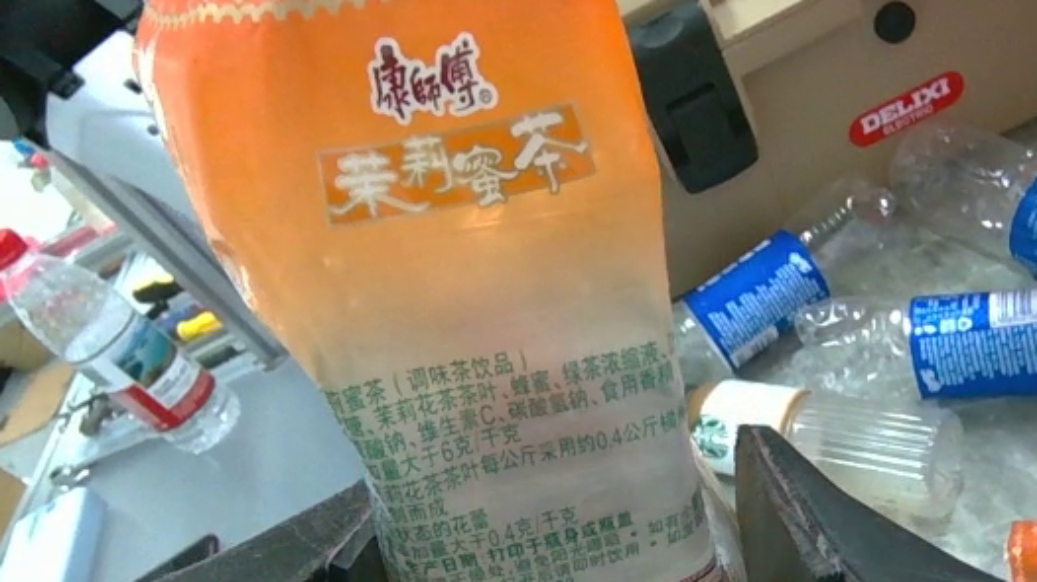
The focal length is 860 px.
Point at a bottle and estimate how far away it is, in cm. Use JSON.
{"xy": [71, 308], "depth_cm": 63.9}
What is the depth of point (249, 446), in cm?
71.0
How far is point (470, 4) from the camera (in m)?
0.083
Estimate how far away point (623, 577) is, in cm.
10.0
